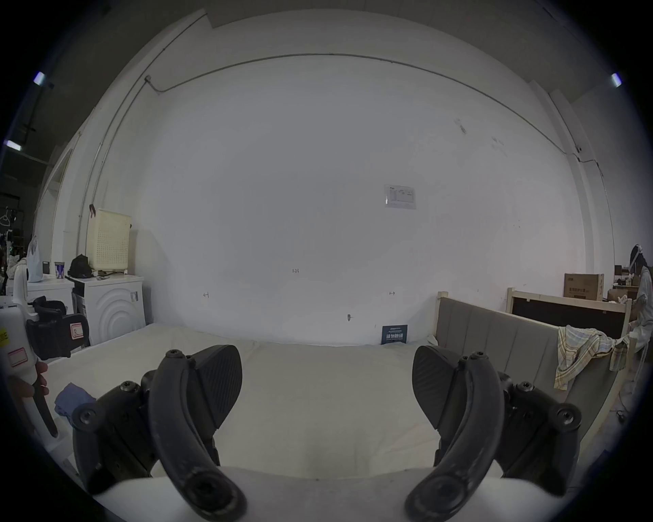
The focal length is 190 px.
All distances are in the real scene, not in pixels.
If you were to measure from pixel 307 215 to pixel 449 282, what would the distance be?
1080 mm

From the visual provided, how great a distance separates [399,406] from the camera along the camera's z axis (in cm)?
51.7

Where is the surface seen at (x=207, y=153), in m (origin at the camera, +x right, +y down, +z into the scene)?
(-0.949, -0.858, 1.194)

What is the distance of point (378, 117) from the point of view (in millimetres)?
1208

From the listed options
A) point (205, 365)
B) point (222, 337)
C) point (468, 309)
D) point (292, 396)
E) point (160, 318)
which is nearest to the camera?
point (205, 365)

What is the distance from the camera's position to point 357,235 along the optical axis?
1.189 meters

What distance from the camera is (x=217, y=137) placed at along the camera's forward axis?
3.926 ft

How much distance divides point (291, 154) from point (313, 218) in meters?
0.506

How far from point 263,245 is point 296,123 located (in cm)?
95.6

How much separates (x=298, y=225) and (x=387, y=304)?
75.5cm

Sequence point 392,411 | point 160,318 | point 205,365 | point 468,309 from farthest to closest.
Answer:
point 160,318 → point 468,309 → point 392,411 → point 205,365

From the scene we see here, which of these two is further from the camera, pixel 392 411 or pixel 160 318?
pixel 160 318

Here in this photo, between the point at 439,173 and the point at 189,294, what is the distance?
2065 mm

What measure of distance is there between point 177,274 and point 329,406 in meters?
1.357

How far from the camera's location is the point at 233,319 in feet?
3.818

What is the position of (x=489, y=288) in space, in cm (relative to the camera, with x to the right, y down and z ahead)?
(131.1, 21.4, 118.3)

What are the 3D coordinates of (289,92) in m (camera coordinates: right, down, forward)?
(-0.315, -1.431, 1.206)

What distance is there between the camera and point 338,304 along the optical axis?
1.175 metres

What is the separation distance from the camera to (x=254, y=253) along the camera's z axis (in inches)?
46.51

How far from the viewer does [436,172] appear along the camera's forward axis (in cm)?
120.4

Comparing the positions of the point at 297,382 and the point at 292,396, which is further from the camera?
the point at 297,382

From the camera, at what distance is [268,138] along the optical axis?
1.199m

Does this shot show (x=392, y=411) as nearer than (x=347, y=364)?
Yes
